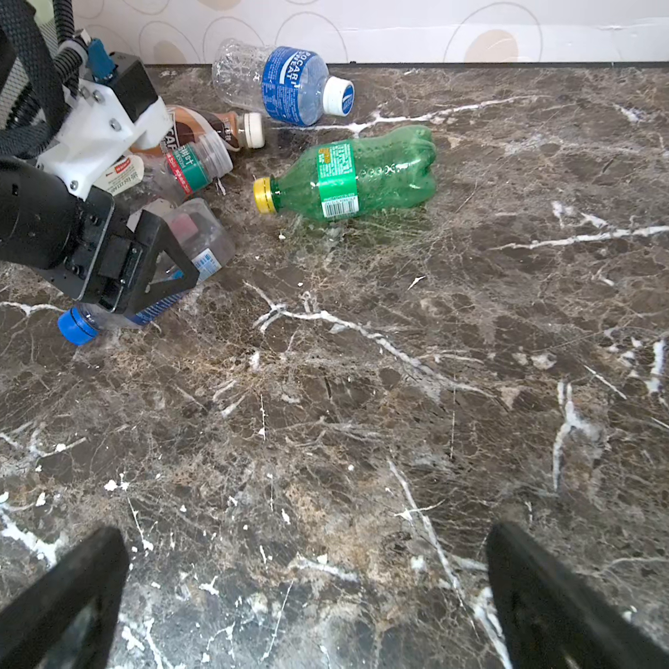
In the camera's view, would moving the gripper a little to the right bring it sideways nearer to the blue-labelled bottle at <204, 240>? no
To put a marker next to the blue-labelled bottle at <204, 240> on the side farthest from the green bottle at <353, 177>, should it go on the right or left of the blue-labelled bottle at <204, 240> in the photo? left
